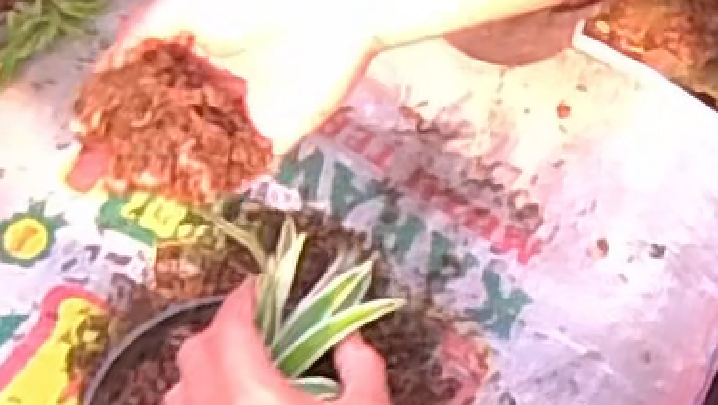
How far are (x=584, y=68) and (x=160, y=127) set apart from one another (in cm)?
37.4

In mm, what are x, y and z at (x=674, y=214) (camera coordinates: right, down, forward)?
(207, 8, 759)

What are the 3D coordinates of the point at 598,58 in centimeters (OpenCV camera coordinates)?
(16.4, -9.9, 79.6)

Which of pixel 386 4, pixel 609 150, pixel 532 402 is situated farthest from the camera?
pixel 609 150

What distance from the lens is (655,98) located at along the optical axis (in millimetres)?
783

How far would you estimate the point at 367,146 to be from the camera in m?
0.776

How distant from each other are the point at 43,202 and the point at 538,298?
31.7 cm

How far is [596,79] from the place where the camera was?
2.596 feet

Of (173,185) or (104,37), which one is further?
(104,37)

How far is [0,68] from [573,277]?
0.398 meters

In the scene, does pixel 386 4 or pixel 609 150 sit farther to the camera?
pixel 609 150

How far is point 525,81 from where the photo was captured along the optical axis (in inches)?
31.31

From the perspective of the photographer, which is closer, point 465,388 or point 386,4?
point 386,4

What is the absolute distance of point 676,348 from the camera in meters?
0.737

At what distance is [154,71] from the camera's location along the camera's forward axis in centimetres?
52.9

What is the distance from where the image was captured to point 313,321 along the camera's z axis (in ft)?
1.836

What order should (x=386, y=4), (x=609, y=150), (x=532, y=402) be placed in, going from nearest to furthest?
(x=386, y=4)
(x=532, y=402)
(x=609, y=150)

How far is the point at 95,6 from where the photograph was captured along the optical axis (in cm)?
80.1

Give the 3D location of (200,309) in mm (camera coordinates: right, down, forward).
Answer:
(-82, 56, 616)

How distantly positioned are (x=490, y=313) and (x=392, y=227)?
0.081 meters

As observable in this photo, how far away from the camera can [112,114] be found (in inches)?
21.17

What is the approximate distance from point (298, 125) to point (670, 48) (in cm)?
36.8

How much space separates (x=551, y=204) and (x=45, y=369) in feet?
1.088
